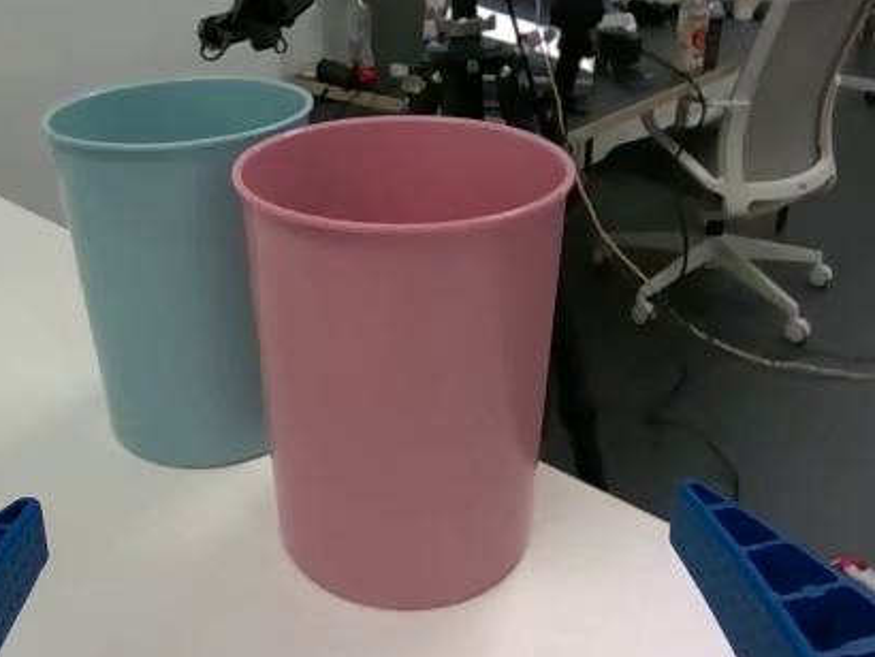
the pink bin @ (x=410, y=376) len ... 266 mm
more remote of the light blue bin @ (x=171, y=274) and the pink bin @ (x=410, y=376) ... The light blue bin
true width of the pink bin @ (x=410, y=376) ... 141 mm
